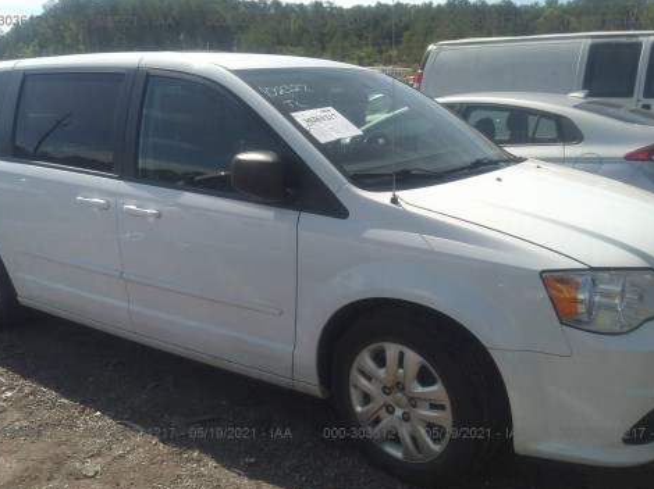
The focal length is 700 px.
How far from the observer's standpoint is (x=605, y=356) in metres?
2.40

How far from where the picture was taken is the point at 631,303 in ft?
8.14

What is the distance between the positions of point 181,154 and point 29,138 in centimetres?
133

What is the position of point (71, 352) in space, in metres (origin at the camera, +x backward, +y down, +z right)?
(-4.39, 0.68, -1.61)

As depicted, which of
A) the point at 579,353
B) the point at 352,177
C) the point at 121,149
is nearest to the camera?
the point at 579,353

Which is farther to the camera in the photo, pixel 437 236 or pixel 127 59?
pixel 127 59

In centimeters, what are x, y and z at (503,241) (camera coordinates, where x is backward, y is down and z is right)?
(-255, -1, 63)

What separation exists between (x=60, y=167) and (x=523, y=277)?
8.81 feet

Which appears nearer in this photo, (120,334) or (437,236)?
(437,236)

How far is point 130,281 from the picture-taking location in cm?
360

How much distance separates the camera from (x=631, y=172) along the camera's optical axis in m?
5.21

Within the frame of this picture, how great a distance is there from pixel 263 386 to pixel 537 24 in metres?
18.4

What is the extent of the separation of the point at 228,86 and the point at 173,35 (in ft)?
66.2

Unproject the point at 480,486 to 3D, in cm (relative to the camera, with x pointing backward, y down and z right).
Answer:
(-289, 100, 64)

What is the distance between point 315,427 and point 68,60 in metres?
2.58

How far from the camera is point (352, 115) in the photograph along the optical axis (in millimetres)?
3400

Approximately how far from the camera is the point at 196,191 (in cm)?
330

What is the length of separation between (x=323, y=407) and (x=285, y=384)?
0.50 metres

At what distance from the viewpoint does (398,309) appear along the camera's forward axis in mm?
2761

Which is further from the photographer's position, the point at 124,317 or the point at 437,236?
the point at 124,317

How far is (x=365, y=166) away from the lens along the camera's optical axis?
3.08 metres

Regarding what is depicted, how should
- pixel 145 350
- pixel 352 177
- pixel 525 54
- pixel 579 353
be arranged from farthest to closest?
pixel 525 54
pixel 145 350
pixel 352 177
pixel 579 353

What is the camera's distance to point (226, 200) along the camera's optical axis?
3.18 meters
